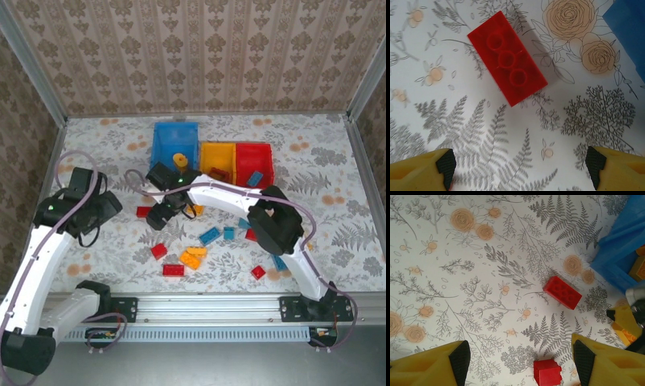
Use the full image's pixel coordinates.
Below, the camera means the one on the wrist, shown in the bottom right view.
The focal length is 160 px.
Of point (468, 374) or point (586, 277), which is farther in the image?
point (586, 277)

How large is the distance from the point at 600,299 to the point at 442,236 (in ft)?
1.044

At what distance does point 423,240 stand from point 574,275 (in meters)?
0.275

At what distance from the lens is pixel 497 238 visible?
273 millimetres

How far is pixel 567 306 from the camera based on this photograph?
28.2 centimetres

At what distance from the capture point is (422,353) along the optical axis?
0.074 metres

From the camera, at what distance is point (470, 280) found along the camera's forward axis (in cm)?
26.4

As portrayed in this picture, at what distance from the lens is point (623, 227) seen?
0.249 meters

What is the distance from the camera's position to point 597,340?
1.040 ft

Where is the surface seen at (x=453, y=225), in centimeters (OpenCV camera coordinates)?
(-11.0, -11.0, 25.7)

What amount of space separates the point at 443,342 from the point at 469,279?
113 millimetres

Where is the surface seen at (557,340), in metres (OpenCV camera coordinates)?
(0.074, 0.096, 0.298)

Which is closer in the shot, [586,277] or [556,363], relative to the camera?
[556,363]

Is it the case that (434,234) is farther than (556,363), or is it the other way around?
(556,363)

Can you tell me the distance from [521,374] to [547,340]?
0.079 m

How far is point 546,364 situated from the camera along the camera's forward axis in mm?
273

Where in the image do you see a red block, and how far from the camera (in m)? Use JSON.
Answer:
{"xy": [562, 291], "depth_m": 0.277}

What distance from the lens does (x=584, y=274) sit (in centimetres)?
30.9
